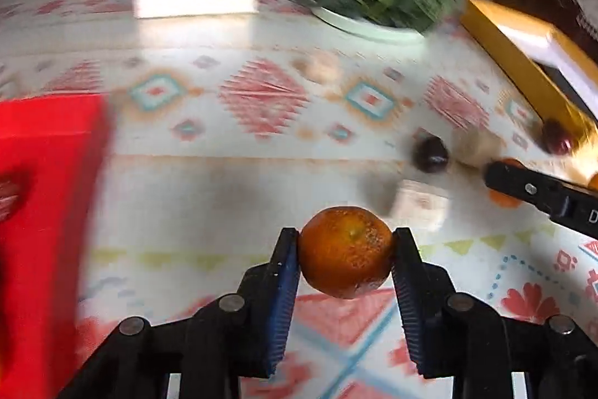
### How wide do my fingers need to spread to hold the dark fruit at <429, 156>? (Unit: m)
0.026 metres

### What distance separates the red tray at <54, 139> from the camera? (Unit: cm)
18.2 centimetres

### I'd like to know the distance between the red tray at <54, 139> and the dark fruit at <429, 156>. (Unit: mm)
278 millimetres

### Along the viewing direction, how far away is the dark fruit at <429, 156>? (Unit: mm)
234 millimetres

